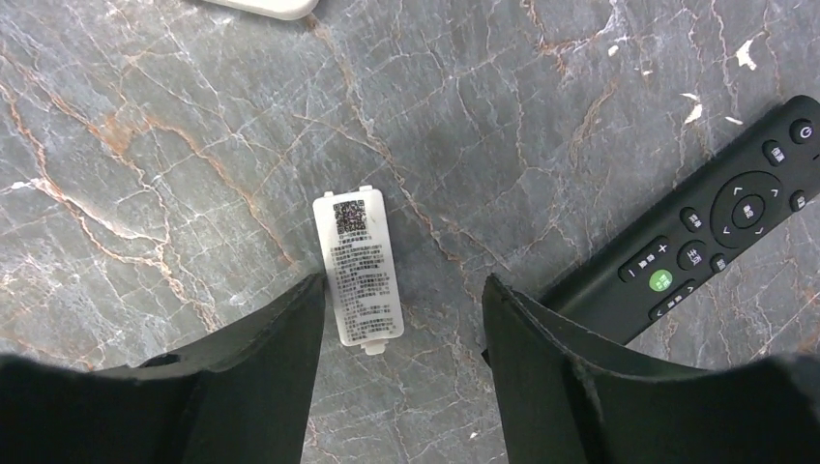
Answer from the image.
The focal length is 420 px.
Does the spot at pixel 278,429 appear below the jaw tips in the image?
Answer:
yes
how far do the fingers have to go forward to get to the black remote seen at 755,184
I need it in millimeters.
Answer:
27
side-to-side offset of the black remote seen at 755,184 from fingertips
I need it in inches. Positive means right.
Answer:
5.0
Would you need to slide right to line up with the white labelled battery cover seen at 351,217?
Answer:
no
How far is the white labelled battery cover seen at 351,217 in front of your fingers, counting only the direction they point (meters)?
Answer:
0.015
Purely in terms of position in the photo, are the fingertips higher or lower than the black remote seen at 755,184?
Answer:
lower
